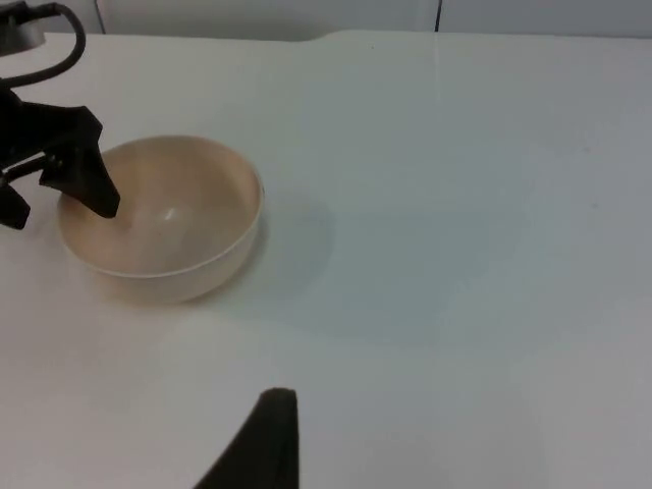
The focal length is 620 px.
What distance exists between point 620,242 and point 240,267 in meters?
0.31

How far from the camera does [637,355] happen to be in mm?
442

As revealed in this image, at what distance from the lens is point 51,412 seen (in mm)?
418

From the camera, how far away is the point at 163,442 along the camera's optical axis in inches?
15.87

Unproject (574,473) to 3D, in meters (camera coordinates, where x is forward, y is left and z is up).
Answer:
(0.387, -0.154, -0.130)

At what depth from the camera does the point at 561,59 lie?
2.249ft

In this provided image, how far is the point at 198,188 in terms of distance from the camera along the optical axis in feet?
1.69

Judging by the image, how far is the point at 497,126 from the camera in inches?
24.01

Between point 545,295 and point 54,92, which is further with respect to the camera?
point 54,92

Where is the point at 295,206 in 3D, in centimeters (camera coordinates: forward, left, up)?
(54.1, 2.5, 4.9)

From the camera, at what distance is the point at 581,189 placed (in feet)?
1.81

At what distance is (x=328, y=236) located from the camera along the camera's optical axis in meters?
0.52

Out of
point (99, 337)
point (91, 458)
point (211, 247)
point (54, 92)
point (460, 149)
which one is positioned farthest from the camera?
point (54, 92)

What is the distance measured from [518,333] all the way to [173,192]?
0.966 feet

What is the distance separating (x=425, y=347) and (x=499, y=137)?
0.844 feet

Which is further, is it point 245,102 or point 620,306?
point 245,102

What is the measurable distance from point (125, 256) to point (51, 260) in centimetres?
6.1

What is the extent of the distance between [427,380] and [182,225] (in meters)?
0.24

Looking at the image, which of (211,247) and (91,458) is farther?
(211,247)

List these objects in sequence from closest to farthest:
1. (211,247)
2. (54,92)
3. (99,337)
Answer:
(99,337) < (211,247) < (54,92)

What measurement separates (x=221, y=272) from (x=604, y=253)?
305mm

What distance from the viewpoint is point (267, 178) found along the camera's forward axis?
565 millimetres

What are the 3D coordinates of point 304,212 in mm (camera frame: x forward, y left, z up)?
(537, 18, 43)
